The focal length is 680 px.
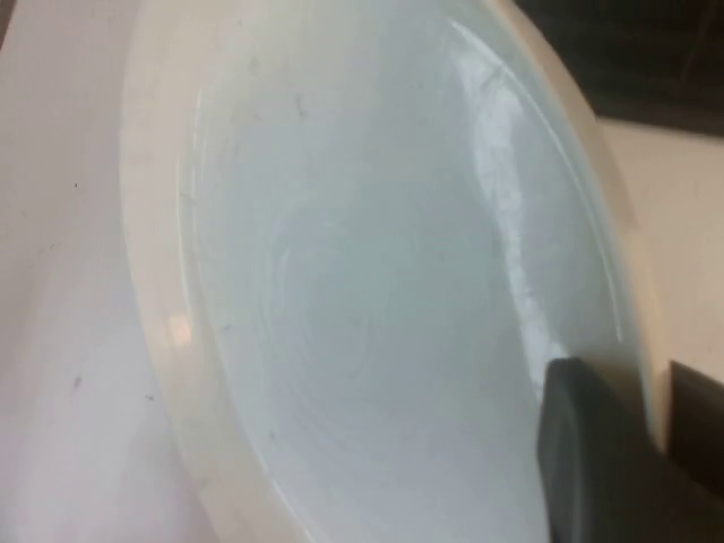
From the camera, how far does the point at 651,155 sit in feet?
1.04

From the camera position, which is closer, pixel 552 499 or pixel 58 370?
pixel 552 499

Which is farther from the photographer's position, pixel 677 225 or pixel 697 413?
pixel 677 225

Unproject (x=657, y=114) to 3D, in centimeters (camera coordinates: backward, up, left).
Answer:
(-30.1, 7.2, -13.3)

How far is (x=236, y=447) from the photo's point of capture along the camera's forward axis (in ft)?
0.75

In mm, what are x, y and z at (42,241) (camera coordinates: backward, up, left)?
(-546, 30, 246)

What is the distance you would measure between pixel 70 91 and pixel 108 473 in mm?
323

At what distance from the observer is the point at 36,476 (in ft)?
1.59

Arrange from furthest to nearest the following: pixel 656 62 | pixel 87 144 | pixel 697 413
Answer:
pixel 87 144 → pixel 656 62 → pixel 697 413

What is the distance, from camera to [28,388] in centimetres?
51.2

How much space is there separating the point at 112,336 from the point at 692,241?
36.3 cm

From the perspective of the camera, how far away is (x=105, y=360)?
1.548ft

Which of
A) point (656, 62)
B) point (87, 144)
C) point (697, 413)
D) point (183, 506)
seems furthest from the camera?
point (87, 144)

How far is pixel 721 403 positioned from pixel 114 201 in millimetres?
473

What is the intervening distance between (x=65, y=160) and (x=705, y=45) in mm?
466

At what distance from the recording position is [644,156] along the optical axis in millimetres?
318

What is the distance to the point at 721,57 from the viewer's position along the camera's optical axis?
27.8 cm

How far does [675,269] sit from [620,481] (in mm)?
248

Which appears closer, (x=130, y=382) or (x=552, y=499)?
(x=552, y=499)

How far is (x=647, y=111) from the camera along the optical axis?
0.997ft

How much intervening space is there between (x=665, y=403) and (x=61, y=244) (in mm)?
506

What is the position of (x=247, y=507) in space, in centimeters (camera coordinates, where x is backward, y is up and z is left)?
(-22.3, -7.4, 3.4)

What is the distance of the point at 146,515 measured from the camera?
1.374 ft
